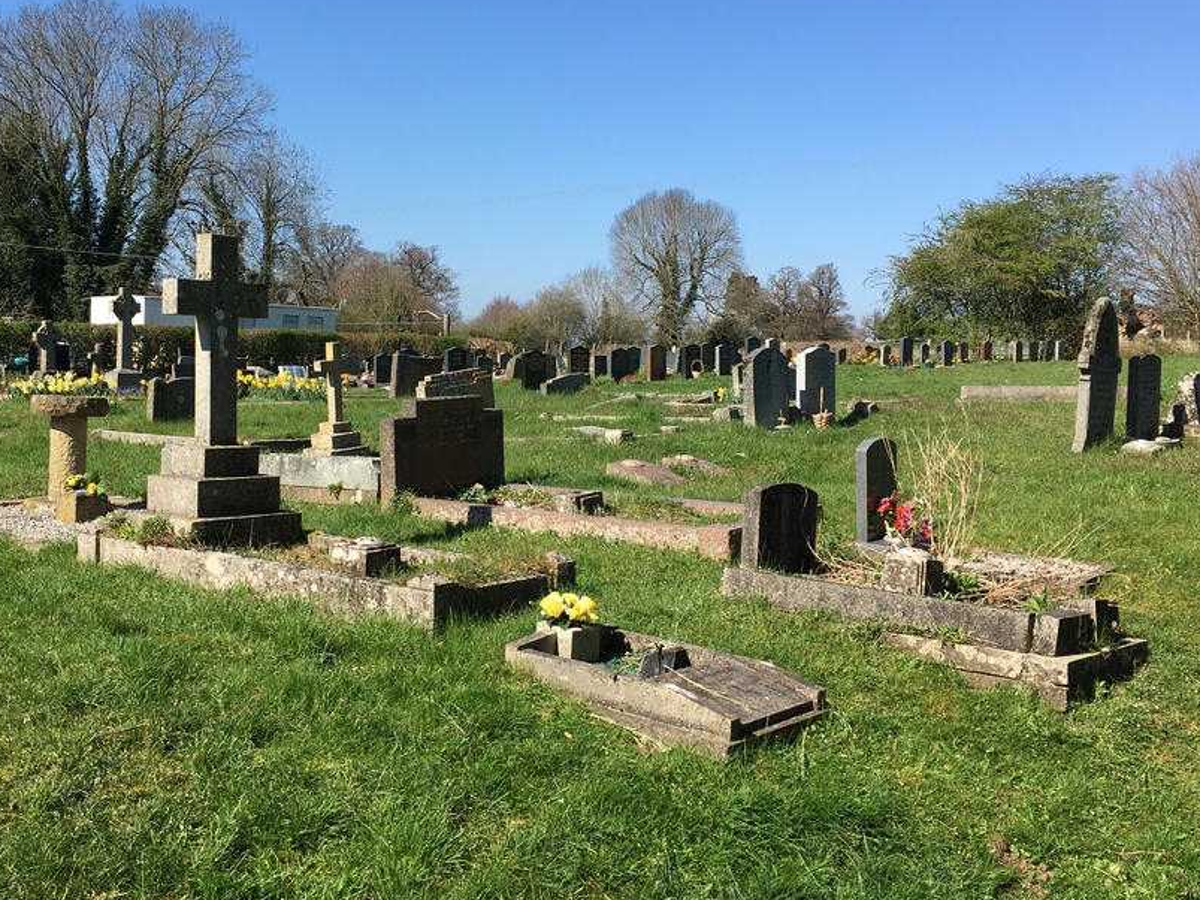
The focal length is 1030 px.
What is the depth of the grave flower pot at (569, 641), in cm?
512.5
